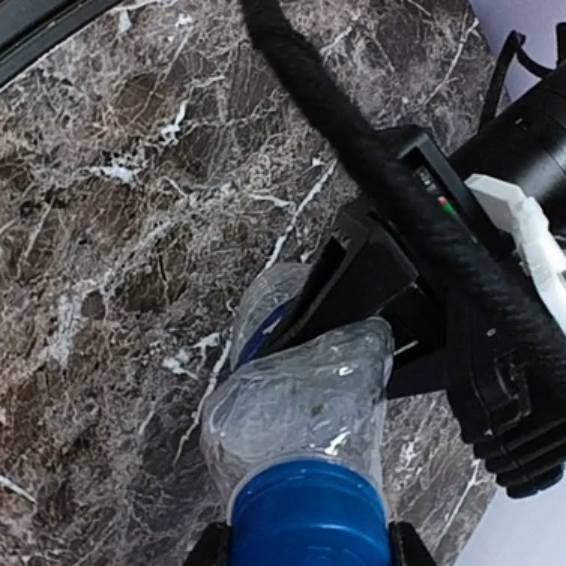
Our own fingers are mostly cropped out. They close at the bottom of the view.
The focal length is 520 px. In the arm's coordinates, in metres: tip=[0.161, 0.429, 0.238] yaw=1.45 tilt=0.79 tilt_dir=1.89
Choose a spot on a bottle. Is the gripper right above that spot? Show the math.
Bottle: pixel (287, 509)
Spot straight below the gripper: (310, 546)
Offset right in the image: about -0.007 m
Offset up in the image: about 0.013 m
Image right, in the arm's axes = (cos(yaw), sin(yaw)) = (cos(1.45), sin(1.45)) = (0.121, 0.993)
Image up, in the arm's axes = (-sin(yaw), cos(yaw)) = (-0.993, 0.121)
Move = offset right * image right + offset up * image up = -0.007 * (0.121, 0.993) + 0.013 * (-0.993, 0.121) = (-0.014, -0.005) m
New position = tip + move = (0.161, 0.429) + (-0.014, -0.005) = (0.147, 0.424) m
Length of the move = sqrt((-0.014)^2 + (-0.005)^2) = 0.015 m
Lined up (within 0.02 m)? 0.015 < 0.02, so yes
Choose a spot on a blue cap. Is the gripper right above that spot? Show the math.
Blue cap: pixel (311, 560)
Spot straight below the gripper: (310, 546)
Offset right in the image: about -0.008 m
Offset up in the image: about 0.006 m (measured in the arm's xy plane; from this camera angle, the point appears below the landing spot)
Image right, in the arm's axes = (cos(yaw), sin(yaw)) = (cos(1.45), sin(1.45)) = (0.121, 0.993)
Image up, in the arm's axes = (-sin(yaw), cos(yaw)) = (-0.993, 0.121)
Move = offset right * image right + offset up * image up = -0.008 * (0.121, 0.993) + 0.006 * (-0.993, 0.121) = (-0.007, -0.007) m
New position = tip + move = (0.161, 0.429) + (-0.007, -0.007) = (0.154, 0.422) m
Length of the move = sqrt((-0.007)^2 + (-0.007)^2) = 0.010 m
Lined up (within 0.02 m)? 0.010 < 0.02, so yes
